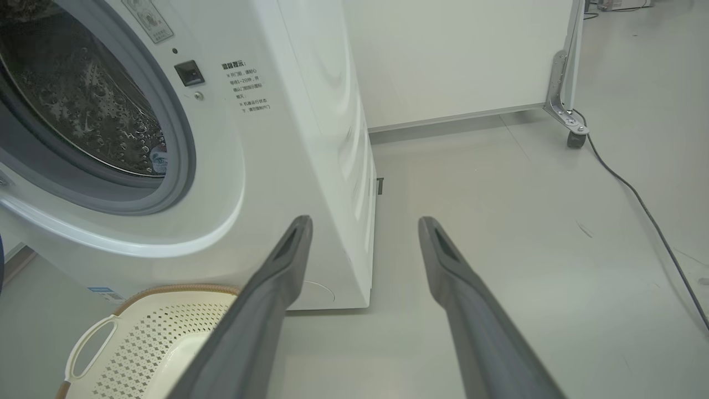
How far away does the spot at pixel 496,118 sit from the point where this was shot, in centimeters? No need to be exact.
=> 102
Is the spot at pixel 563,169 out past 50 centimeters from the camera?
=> Yes.
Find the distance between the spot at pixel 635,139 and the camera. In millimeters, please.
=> 748
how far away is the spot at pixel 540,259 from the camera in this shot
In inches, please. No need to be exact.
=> 22
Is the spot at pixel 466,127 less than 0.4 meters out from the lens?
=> No.
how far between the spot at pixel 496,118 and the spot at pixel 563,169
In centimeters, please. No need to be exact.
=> 38
